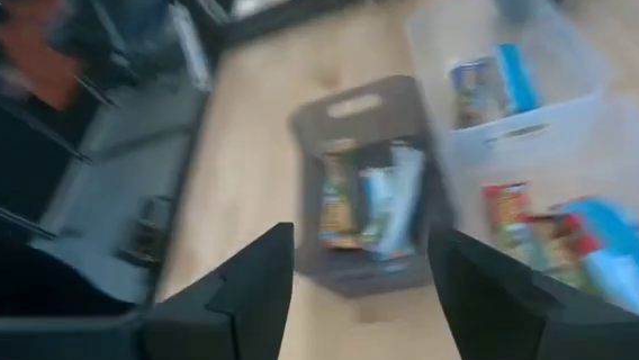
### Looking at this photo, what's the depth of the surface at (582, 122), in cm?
28.5 centimetres.

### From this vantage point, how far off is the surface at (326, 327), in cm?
32.1 centimetres.

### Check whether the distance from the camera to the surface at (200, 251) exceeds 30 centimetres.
Yep.

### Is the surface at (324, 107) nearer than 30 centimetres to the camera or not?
Nope.

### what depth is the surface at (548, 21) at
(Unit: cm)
38.2 centimetres.

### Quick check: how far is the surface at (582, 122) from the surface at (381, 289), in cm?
21.8 centimetres.

